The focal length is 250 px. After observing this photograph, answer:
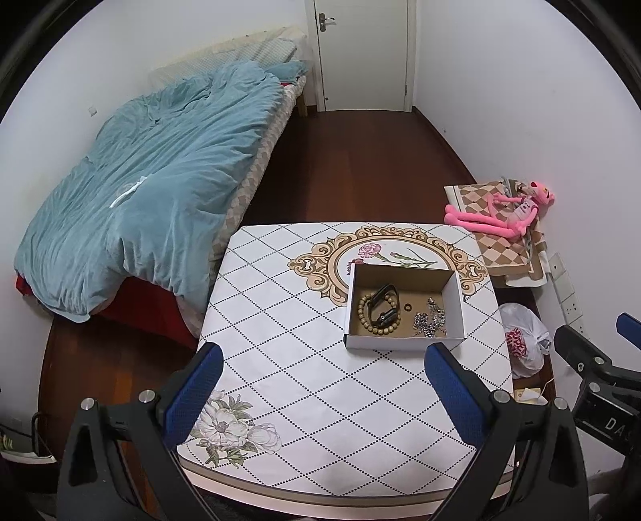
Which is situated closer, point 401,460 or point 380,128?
point 401,460

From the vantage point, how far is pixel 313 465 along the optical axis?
281 millimetres

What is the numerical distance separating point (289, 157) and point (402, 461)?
5.596ft

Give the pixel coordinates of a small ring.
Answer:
(408,307)

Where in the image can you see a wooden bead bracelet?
(367, 327)

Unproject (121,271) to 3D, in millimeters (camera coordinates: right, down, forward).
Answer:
(-415, -3, 385)

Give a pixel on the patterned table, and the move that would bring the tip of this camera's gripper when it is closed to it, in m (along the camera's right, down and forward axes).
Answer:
(281, 321), offset (-0.072, 0.050, 0.289)

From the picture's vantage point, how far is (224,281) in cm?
47.4

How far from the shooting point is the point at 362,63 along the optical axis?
1.574 meters

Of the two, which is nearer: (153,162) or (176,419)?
(176,419)

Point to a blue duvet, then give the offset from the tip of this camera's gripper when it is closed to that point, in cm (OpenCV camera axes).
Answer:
[140,200], offset (-37.8, -18.4, 26.5)

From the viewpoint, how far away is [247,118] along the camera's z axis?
2.335ft

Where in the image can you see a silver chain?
(431, 321)

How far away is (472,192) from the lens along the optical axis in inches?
34.71

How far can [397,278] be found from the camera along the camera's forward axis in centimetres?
40.5

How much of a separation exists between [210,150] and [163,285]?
1.269 ft

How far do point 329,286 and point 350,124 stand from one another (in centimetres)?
189.4

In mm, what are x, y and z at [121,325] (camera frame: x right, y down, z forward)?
(-1024, 269, 925)

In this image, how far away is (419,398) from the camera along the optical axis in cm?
32.5

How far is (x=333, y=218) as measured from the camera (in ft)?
3.907

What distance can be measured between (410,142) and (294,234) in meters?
1.597

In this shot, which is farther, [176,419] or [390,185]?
[390,185]

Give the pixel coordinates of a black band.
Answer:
(383, 307)
